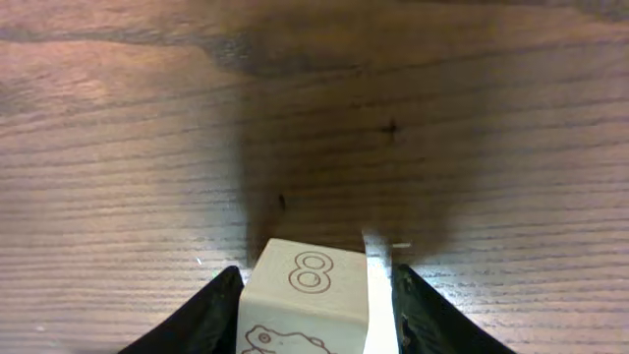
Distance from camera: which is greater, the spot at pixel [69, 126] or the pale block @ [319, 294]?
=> spot at pixel [69, 126]
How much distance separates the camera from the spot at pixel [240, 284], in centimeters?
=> 9
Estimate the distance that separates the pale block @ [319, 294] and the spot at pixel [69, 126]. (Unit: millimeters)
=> 92
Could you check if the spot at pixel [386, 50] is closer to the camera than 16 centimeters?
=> yep
